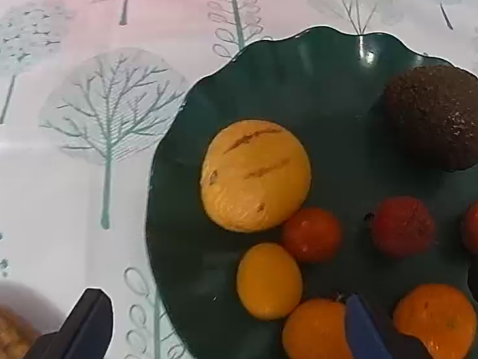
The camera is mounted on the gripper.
(1) Is a small rightward camera yaw a good way to centre the dark green plate near (x=318, y=82)?
Solution: yes
(2) From a fixed spot the same distance from both, which of the yellow fruit near (x=256, y=165) or the red tomato near (x=311, y=235) would need more zoom to fill the frame?
Solution: the red tomato
(3) In a largest-first ranking, would it be wrong to place the yellow fruit near (x=256, y=165) ahead of the red tomato near (x=311, y=235)?
Solution: no
